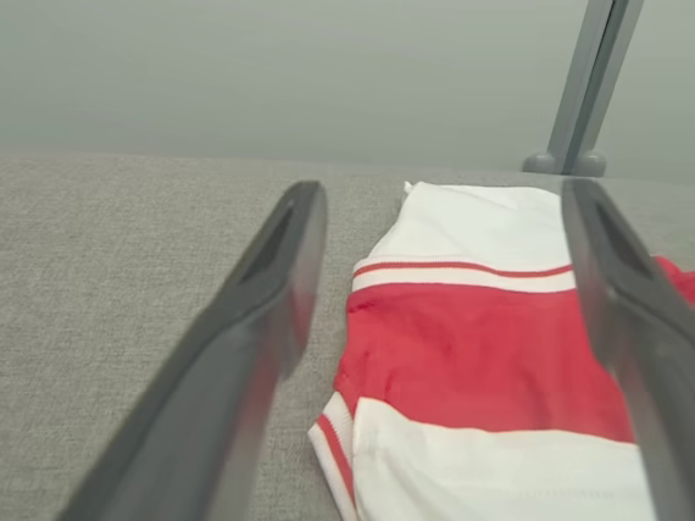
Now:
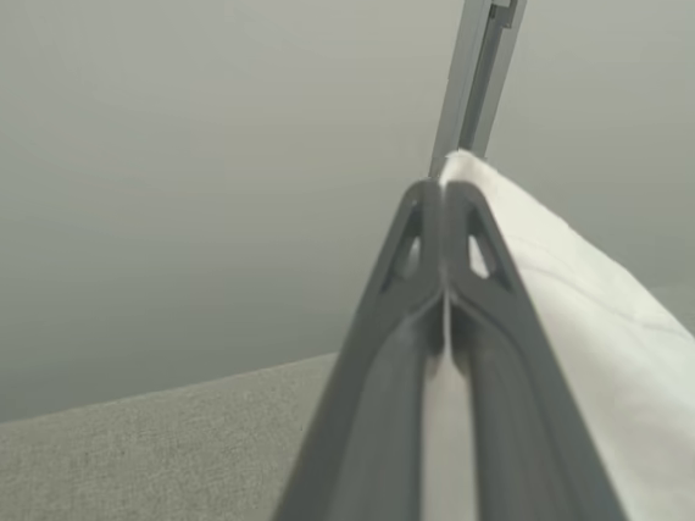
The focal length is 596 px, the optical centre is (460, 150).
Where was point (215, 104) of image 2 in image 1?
[405, 14]
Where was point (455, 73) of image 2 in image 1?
[593, 9]
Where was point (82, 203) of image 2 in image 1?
[309, 78]
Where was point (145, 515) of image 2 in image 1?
[340, 186]
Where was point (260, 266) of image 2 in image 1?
[424, 151]
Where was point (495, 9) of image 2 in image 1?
out of view
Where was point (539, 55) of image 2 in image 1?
[671, 0]
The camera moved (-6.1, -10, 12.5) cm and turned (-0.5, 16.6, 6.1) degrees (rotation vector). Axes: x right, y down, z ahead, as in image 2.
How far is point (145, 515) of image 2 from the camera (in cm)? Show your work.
In image 1: (340, 186)
Lens distortion: too large to triangulate
Estimated depth ≈ 20.8 cm
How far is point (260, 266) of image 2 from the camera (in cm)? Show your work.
In image 1: (424, 151)
Lens distortion: small
Without the rotation = (424, 151) rotated by (0.5, -16.6, -6.1) degrees = (243, 159)
Disparity in y = 159 − 266 = -107 px
Pixels from centre = 159 − 150 = 9 px
Depth = (focal length × move down − pixels from centre × move ahead) ÷ disparity = (596 × (-10) − 9 × 12.5) ÷ (-107) = (-5960 − 112.5) ÷ (-107) = -6072.5 ÷ (-107) = 56.8 cm
